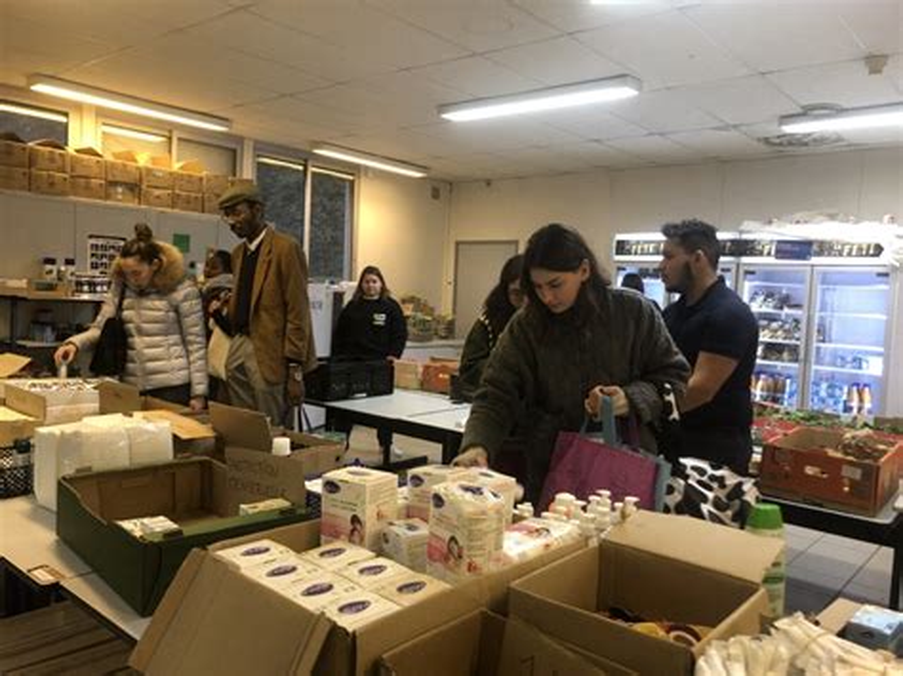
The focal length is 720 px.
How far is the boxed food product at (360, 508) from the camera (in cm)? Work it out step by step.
Endpoints: (360, 466), (361, 547)
Actual span ≈ 14.3 cm
Span in the image = √((361 - 360)² + (547 - 466)²) = 81 px
Distance = focal length × actual span / span in the image = 720 × 14.3 / 81 = 127.1 cm
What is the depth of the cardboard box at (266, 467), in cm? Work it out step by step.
Endpoints: (216, 456), (342, 456)
Actual span ≈ 33.9 cm
Span in the image = 342 - 216 = 126 px
Distance = focal length × actual span / span in the image = 720 × 33.9 / 126 = 193.7 cm
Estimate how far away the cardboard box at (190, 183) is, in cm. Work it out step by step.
Endpoints: (173, 181), (203, 184)
Actual span ≈ 26.7 cm
Span in the image = √((203 - 173)² + (184 - 181)²) = 30 px
Distance = focal length × actual span / span in the image = 720 × 26.7 / 30 = 640.8 cm
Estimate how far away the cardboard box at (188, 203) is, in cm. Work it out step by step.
Endpoints: (172, 200), (203, 203)
Actual span ≈ 27.3 cm
Span in the image = √((203 - 172)² + (203 - 200)²) = 31 px
Distance = focal length × actual span / span in the image = 720 × 27.3 / 31 = 634.1 cm
